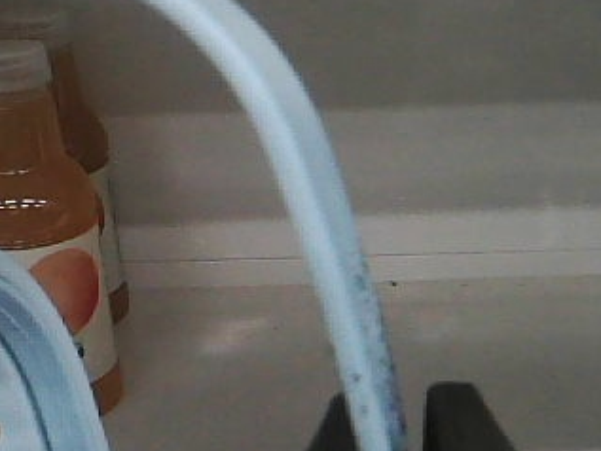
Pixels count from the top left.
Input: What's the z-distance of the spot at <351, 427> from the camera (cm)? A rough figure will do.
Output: I'd estimate 10 centimeters.
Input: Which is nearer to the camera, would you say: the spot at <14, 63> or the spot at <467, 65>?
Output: The spot at <14, 63> is in front.
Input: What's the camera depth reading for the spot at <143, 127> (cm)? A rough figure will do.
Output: Depth: 61 centimeters.
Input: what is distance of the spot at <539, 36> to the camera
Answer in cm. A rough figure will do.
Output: About 57 centimeters from the camera.
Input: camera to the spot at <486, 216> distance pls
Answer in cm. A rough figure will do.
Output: 61 centimeters from the camera.
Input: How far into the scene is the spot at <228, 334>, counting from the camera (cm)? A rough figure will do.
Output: I'd estimate 58 centimeters.
